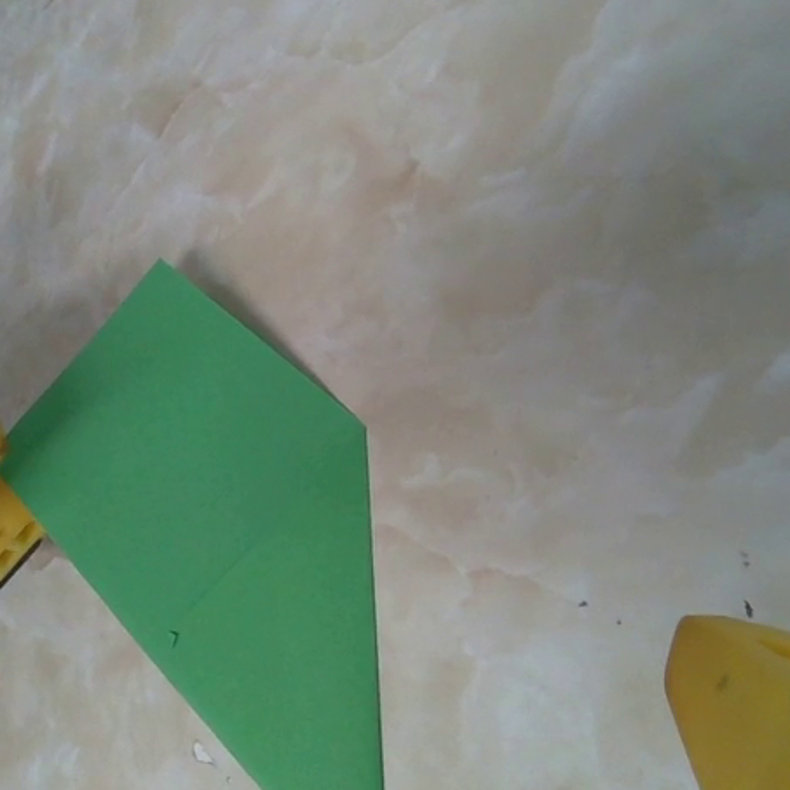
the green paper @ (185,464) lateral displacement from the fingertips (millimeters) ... left: 46
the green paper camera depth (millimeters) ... 219
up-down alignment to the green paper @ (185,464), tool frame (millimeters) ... down: 44
